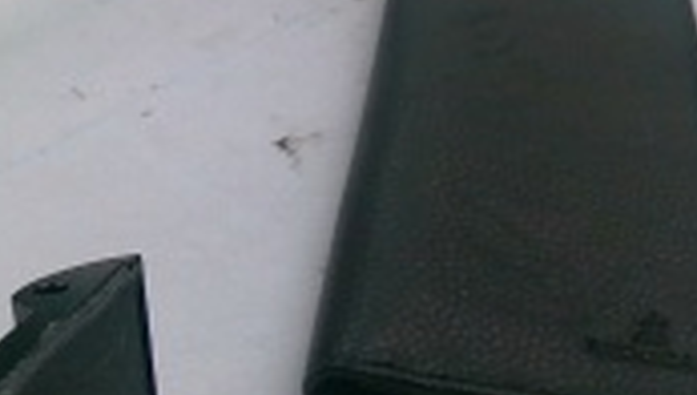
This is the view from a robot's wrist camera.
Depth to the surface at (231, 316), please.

I'd estimate 19.2 centimetres.

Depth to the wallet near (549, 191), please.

I'd estimate 20.0 centimetres.

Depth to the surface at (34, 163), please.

I'd estimate 22.3 centimetres.

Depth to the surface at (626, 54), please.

I'd estimate 24.4 centimetres.

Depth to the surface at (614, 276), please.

I'd estimate 18.3 centimetres.

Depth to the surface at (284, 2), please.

I'd estimate 28.1 centimetres.

